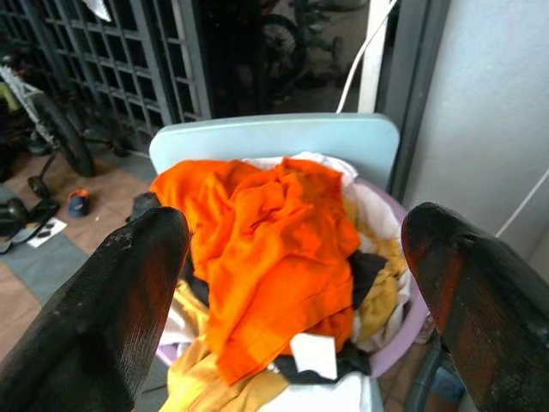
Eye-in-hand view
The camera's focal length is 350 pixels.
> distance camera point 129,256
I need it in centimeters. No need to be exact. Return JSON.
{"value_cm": 7}
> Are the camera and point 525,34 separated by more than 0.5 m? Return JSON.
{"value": true}
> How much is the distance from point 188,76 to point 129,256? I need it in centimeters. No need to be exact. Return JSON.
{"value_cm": 131}
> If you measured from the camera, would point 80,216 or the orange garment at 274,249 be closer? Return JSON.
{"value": "orange garment at 274,249"}
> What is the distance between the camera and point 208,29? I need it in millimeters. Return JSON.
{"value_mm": 1168}
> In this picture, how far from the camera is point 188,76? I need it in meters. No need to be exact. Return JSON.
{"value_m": 1.26}
